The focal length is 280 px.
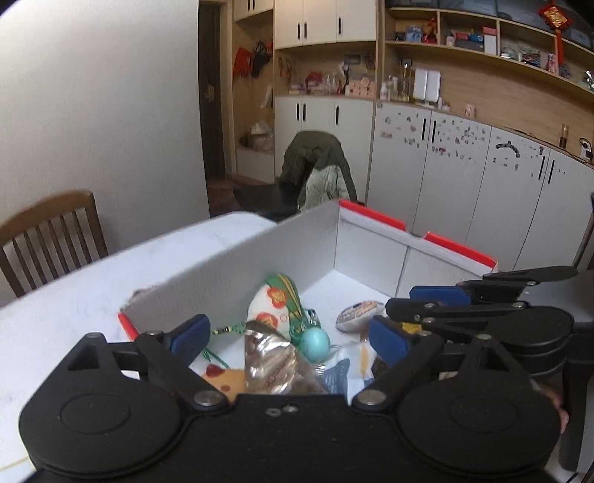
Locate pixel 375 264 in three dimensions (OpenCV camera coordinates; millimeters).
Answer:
(104, 13, 338)

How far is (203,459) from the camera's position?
0.132 feet

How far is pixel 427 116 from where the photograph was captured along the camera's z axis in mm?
1426

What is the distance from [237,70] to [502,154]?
255.1cm

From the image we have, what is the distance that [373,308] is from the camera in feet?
0.881

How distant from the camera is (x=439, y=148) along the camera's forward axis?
1.459m

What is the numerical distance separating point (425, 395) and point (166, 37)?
1.274 metres

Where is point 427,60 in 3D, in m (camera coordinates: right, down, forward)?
(0.966, -1.395, 1.458)

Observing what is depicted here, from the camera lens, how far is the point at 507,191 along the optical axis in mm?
1240

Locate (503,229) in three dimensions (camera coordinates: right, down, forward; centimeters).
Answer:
(129.3, -15.4, 134.0)

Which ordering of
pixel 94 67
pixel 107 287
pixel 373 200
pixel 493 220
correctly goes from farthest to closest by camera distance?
1. pixel 373 200
2. pixel 493 220
3. pixel 94 67
4. pixel 107 287

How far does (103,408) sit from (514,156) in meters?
1.803

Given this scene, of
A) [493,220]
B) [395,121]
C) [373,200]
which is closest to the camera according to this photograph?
[493,220]

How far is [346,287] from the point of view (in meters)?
0.355

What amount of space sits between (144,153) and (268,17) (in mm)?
2155

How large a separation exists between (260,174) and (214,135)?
709 mm

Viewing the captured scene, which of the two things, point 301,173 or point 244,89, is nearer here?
point 301,173

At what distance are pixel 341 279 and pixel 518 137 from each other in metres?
1.560

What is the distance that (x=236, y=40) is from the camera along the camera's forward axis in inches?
87.45

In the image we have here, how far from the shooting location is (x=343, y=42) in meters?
1.580

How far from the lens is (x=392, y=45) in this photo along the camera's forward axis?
141.2 cm

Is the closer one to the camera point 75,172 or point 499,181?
point 75,172

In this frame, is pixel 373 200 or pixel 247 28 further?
pixel 247 28
